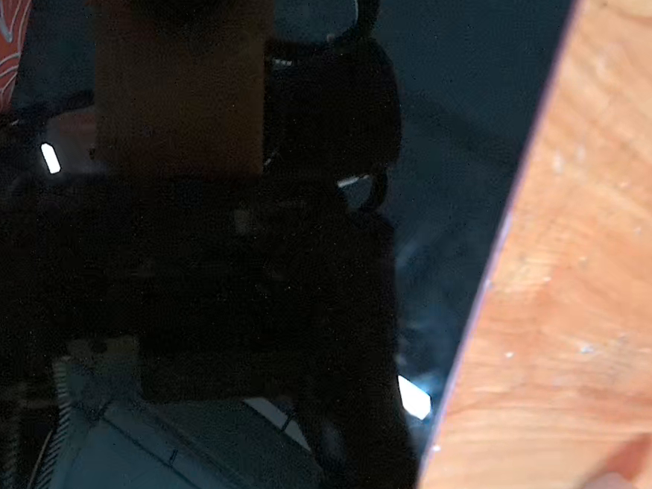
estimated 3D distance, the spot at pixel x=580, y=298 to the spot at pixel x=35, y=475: 17 centimetres.
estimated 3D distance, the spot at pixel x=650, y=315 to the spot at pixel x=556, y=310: 7 centimetres.
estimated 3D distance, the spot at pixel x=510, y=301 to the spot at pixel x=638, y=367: 13 centimetres.
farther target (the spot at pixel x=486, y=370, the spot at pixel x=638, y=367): The spot at pixel x=638, y=367.
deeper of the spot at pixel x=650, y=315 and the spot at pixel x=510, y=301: The spot at pixel x=650, y=315.
